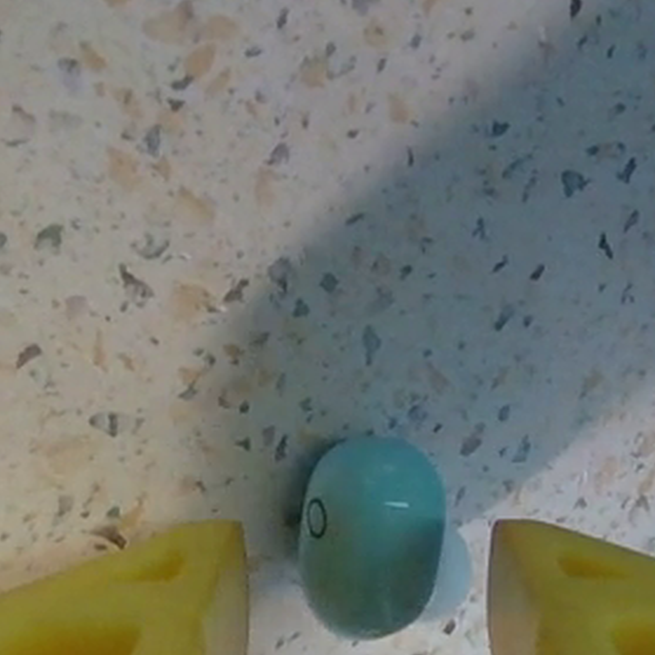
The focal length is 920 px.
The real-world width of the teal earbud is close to 0.015 metres.
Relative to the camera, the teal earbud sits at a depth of 0.090 metres.
